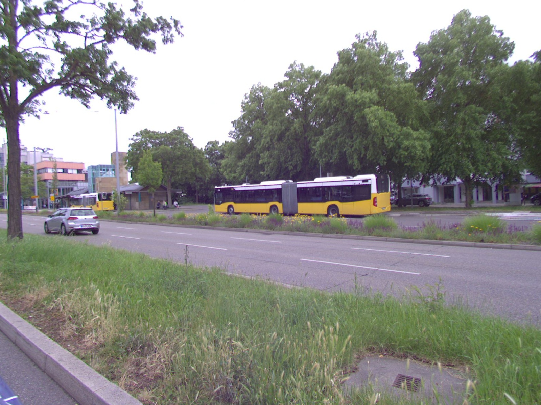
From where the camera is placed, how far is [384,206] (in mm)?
24464

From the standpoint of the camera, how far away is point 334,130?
28384 mm

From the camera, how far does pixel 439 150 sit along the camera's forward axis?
28100mm

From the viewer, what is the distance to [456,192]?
171 feet

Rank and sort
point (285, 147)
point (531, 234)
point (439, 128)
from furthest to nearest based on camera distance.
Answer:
point (285, 147)
point (439, 128)
point (531, 234)

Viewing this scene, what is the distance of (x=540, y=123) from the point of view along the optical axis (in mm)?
27071

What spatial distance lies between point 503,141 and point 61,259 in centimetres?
3576

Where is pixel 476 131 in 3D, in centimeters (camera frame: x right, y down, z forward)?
(1499, -506, 2556)

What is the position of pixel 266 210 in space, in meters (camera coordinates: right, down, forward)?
(-0.41, 0.69, 30.52)

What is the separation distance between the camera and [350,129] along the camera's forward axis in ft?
94.1

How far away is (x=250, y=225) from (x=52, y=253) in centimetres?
1287

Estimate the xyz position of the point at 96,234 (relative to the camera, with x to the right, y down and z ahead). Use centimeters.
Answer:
(-963, 172, 1816)

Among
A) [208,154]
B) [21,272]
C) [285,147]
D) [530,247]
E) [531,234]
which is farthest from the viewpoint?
[208,154]

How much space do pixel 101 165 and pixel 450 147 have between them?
6241cm

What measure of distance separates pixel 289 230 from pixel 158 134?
4117 centimetres

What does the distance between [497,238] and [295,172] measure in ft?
73.4

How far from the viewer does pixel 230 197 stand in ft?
114

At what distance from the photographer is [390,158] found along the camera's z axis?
29.4 metres

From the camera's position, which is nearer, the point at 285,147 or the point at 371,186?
the point at 371,186

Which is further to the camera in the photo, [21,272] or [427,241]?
[427,241]

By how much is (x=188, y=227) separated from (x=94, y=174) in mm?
54621

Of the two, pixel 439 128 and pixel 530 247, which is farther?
pixel 439 128

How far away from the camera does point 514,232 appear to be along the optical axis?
12.3 metres
